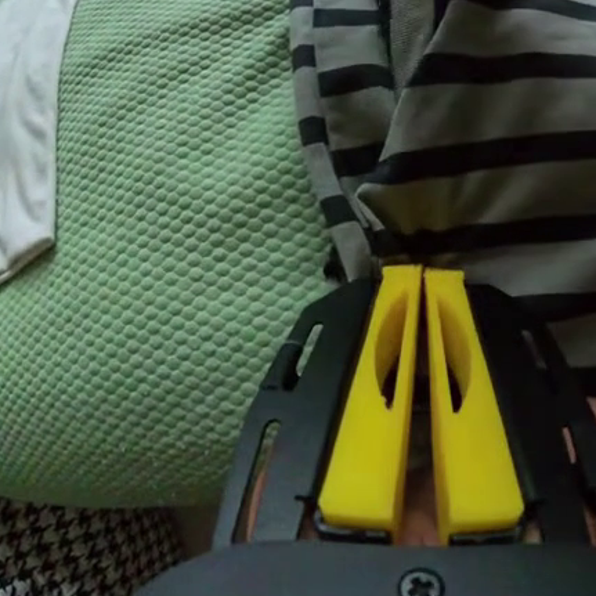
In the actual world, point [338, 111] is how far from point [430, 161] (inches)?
~2 in

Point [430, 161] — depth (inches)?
~6 in

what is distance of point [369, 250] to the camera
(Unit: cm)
~16 cm

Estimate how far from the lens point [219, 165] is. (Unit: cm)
~21 cm

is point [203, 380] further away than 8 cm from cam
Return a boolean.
true

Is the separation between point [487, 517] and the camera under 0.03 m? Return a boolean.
false

